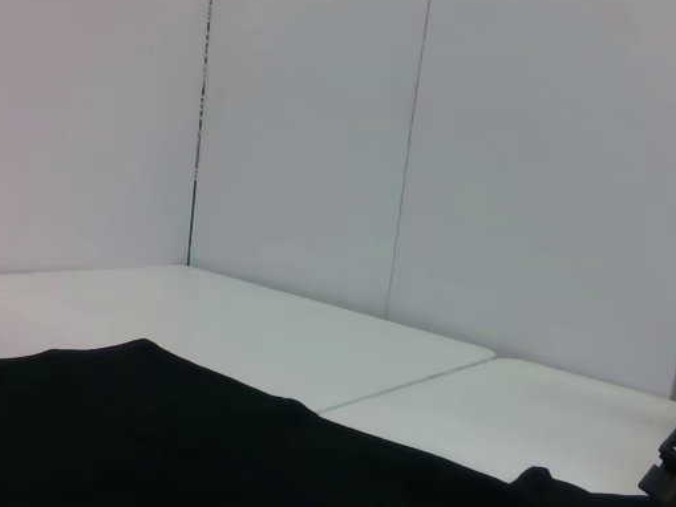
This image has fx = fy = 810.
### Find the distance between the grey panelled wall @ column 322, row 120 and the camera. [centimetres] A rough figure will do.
115 centimetres

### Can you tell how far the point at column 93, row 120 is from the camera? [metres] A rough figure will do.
1.13 metres

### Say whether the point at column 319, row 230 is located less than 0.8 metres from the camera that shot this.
no

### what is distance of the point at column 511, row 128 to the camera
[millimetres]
997 millimetres

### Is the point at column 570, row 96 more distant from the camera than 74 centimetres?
yes

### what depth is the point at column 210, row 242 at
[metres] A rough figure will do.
1.28 metres

